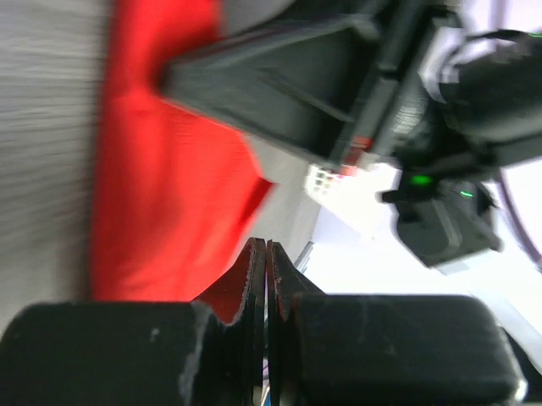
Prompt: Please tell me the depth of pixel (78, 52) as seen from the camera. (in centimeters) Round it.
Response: Around 10 centimeters.

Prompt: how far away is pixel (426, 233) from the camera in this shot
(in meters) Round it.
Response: The depth is 0.24 meters.

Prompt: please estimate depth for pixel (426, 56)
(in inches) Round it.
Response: 6 inches or so.

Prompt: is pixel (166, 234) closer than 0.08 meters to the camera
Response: No.

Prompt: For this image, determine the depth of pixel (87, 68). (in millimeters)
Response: It's about 102 millimeters away.

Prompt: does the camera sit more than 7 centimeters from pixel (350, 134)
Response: Yes.

